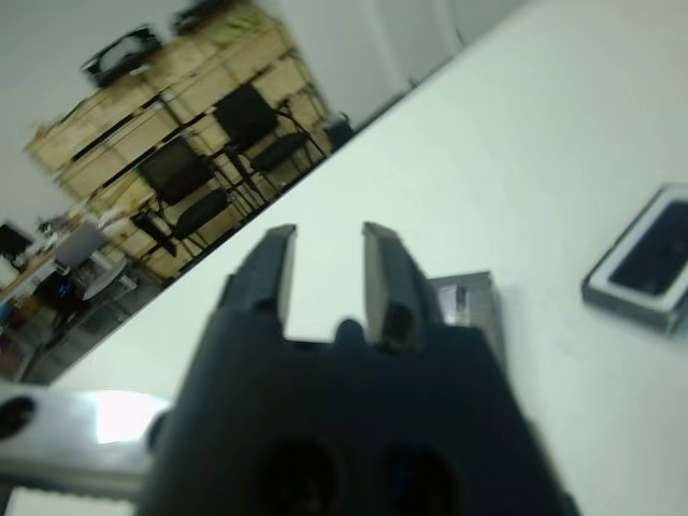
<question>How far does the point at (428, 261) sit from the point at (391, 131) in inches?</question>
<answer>15.0 inches</answer>
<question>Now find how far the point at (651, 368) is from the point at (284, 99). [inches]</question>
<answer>114.3 inches</answer>
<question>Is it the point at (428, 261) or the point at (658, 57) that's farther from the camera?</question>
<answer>the point at (658, 57)</answer>
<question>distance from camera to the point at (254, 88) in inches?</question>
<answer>93.3 inches</answer>
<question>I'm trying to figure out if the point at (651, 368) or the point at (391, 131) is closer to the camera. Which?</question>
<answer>the point at (651, 368)</answer>
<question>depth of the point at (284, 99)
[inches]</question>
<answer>104.6 inches</answer>
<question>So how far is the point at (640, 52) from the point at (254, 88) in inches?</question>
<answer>95.0 inches</answer>
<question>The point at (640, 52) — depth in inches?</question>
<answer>15.3 inches</answer>
